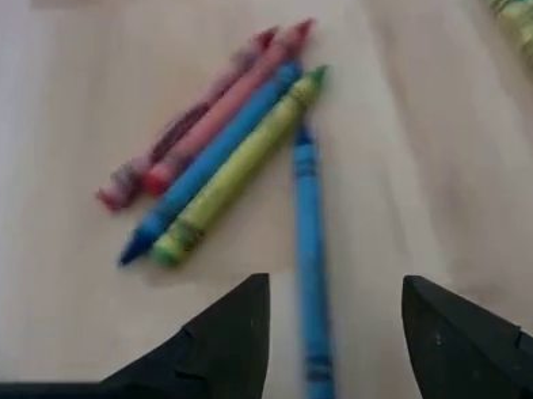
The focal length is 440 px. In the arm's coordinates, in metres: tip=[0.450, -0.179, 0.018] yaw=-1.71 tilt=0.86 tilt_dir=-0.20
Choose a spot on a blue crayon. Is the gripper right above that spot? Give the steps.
Blue crayon: pixel (311, 270)
Where the gripper would land: (331, 312)
Offset right in the image ≈ -0.006 m
Offset up in the image ≈ 0.012 m
Image right, in the arm's axes = (cos(yaw), sin(yaw)) = (cos(-1.71), sin(-1.71)) = (-0.139, -0.990)
Image up, in the arm's axes = (-sin(yaw), cos(yaw)) = (0.990, -0.139)
Move = offset right × image right + offset up × image up = -0.006 × (-0.139, -0.990) + 0.012 × (0.990, -0.139) = (0.013, 0.004) m
Goal = tip + move = (0.450, -0.179) + (0.013, 0.004) = (0.463, -0.175) m
Distance to move = √(0.013² + 0.004²) = 0.014 m
Lined up (within 0.02 m)? 0.014 < 0.02, so yes
